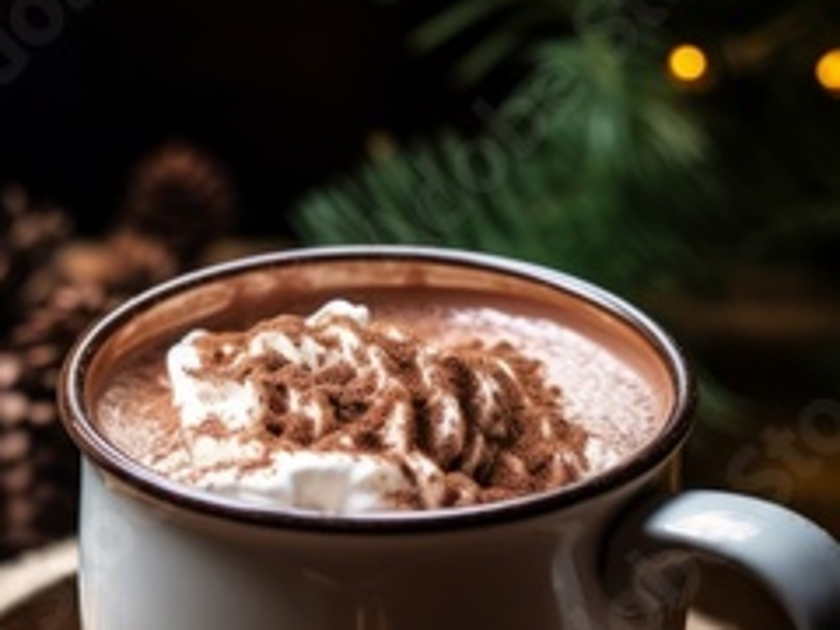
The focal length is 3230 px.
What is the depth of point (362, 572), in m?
0.42
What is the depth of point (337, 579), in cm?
42.4
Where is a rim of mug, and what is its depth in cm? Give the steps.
Location: (386, 516)
Edge pixels: (57, 397), (694, 397)
Size in pixels = 694 - 57 = 637 px
Actual size ~ 8.7 cm
Depth = focal length * actual size / size in pixels = 3230 * 8.7 / 637 = 44.1 cm
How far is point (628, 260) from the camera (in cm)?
62.3
